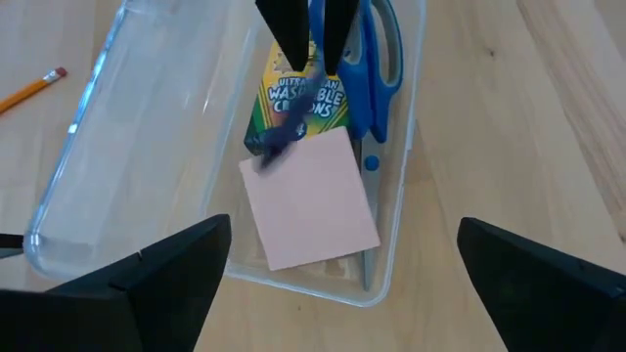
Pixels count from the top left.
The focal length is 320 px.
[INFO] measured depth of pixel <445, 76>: 0.24m.
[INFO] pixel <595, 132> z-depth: 0.21m.
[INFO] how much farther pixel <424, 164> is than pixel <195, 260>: 0.14m.
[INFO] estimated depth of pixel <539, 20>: 0.24m.
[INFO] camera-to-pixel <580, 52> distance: 0.22m.
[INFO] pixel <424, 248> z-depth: 0.21m.
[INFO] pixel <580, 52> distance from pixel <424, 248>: 0.18m.
